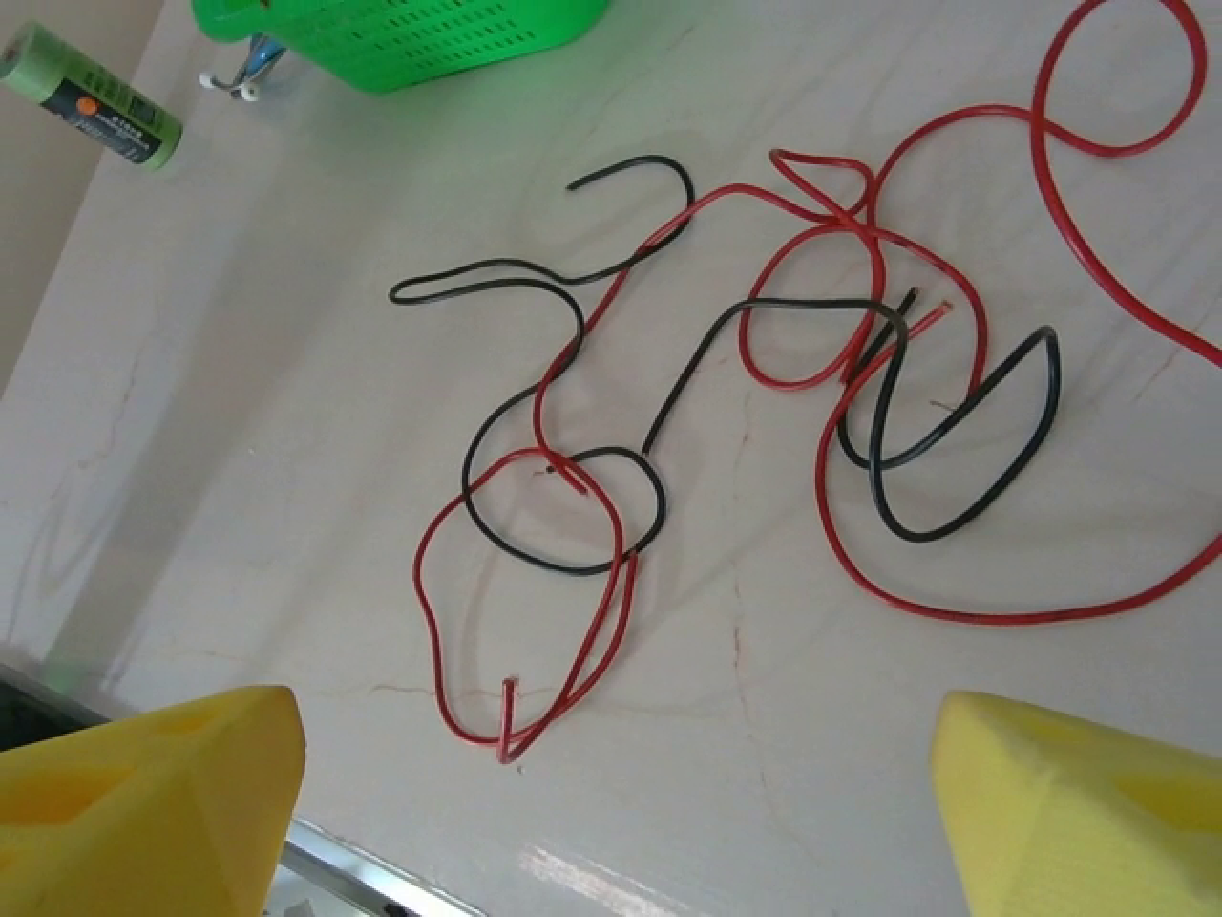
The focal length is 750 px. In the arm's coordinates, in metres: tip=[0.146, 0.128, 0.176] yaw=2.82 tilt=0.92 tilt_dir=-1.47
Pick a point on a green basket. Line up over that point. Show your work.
Green basket: pixel (384, 46)
Spot straight below the gripper: (868, 729)
Offset right in the image ≈ -0.209 m
Offset up in the image ≈ 0.348 m
Image right, in the arm's axes = (cos(yaw), sin(yaw)) = (cos(2.82), sin(2.82)) = (-0.949, 0.316)
Image up, in the arm's axes = (-sin(yaw), cos(yaw)) = (-0.316, -0.949)
Move = offset right · image right + offset up · image up = -0.209 · (-0.949, 0.316) + 0.348 · (-0.316, -0.949) = (0.088, -0.396) m
New position = tip + move = (0.146, 0.128) + (0.088, -0.396) = (0.234, -0.268) m
Length of the move = √(0.088² + (-0.396)²) = 0.406 m
Lined up before the move (within 0.02 m)? 0.406 ≥ 0.02, so no
